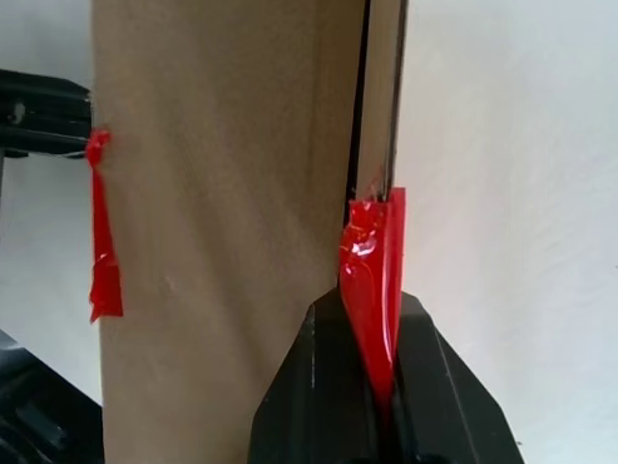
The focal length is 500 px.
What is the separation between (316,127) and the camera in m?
0.11

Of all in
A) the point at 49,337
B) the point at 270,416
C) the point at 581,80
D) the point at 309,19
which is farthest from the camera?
the point at 49,337

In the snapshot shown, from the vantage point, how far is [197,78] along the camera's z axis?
0.11 metres

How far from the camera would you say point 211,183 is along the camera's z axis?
11.4 cm

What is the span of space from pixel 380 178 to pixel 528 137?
0.446ft

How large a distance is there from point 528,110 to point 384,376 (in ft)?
0.50

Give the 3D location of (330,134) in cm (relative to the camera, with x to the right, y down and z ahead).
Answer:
(0.5, -2.1, 11.0)

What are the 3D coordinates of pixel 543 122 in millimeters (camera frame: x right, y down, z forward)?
(87, -41, 181)

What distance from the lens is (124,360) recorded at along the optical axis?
0.12 m

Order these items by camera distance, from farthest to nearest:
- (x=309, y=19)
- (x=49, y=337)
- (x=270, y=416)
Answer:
(x=49, y=337) > (x=309, y=19) > (x=270, y=416)

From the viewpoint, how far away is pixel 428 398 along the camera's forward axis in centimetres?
6.0

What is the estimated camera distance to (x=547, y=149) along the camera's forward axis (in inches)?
7.18

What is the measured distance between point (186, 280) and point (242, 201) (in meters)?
0.02

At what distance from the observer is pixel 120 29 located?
11.1 cm

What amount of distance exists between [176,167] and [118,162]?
0.01 m

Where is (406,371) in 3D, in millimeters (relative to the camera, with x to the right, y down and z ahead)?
(13, 18, 62)

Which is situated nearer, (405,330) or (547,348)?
(405,330)

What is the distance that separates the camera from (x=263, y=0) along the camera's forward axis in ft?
0.36

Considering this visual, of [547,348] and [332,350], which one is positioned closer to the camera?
[332,350]

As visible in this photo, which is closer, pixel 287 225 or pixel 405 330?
pixel 405 330

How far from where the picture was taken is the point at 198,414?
0.372ft

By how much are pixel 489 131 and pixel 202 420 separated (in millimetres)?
145

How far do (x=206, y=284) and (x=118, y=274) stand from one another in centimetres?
2.0
